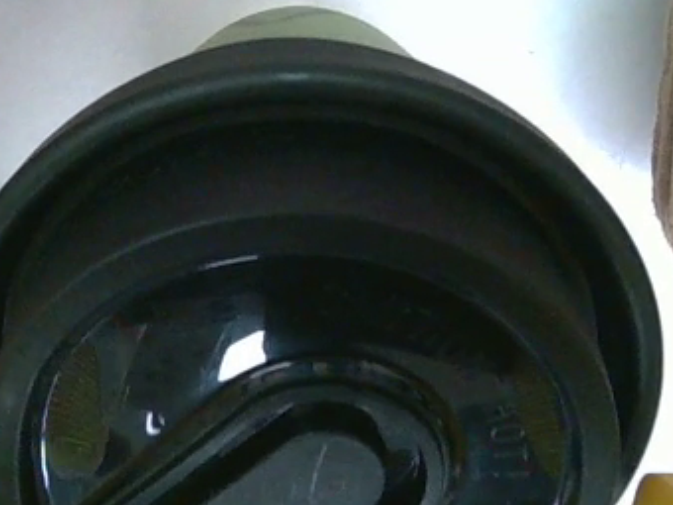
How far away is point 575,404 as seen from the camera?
83mm

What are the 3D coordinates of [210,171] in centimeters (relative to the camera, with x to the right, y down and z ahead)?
(-1.3, -0.8, 7.8)

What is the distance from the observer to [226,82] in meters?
0.08

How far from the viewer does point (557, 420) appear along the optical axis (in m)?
0.09

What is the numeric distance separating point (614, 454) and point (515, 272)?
0.03 meters

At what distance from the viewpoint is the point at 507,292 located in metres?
0.08

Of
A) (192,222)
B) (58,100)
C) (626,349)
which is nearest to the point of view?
(192,222)

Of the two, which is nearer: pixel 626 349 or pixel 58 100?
pixel 626 349

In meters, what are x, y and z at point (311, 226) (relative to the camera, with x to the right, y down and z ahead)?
(-0.002, -0.002, 0.072)

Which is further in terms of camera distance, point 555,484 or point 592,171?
point 592,171

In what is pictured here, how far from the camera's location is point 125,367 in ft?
0.26

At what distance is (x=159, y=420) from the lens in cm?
8.1

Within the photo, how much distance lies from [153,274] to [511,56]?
0.453ft

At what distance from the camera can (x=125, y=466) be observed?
83mm

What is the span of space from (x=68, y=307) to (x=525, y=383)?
47 mm

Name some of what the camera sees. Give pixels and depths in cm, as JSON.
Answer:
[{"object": "takeout coffee", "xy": [297, 389], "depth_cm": 7.8}]

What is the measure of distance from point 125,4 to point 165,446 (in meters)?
0.13

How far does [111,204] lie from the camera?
0.08 m
